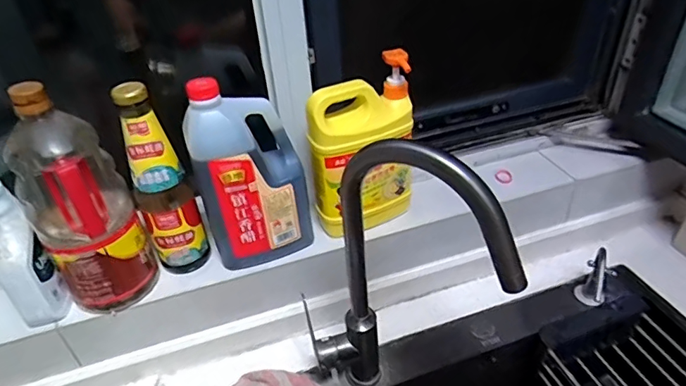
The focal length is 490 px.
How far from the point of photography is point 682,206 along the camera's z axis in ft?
2.756

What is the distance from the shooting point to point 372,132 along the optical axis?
2.114 feet

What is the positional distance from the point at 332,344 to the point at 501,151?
45.1 cm

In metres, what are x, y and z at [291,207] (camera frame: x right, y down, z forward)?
(-0.070, 0.019, 0.652)

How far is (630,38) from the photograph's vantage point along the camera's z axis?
0.814 metres

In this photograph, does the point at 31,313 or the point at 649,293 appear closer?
the point at 31,313

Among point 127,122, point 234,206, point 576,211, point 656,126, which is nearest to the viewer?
point 127,122

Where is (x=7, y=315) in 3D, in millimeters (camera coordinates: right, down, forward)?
(-437, 159, 632)

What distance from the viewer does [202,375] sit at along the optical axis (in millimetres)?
710

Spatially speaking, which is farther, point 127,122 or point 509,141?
point 509,141

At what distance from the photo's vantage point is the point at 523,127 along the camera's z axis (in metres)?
0.870

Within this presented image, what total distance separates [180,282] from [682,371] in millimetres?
741

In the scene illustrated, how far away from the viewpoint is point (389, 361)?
0.700 metres

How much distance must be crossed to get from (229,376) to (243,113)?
0.381m

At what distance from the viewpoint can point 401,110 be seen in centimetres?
66.0

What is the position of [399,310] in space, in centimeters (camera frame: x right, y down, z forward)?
(9.1, 18.9, 78.3)

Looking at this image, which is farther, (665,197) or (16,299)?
(665,197)

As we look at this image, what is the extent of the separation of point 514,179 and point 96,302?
653 mm

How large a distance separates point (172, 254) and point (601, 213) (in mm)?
687

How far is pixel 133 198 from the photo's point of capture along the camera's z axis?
2.037 feet

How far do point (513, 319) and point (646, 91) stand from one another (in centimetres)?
41.7

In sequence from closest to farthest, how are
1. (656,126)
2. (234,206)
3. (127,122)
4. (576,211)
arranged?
(127,122) < (234,206) < (656,126) < (576,211)

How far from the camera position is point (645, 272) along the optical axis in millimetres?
791
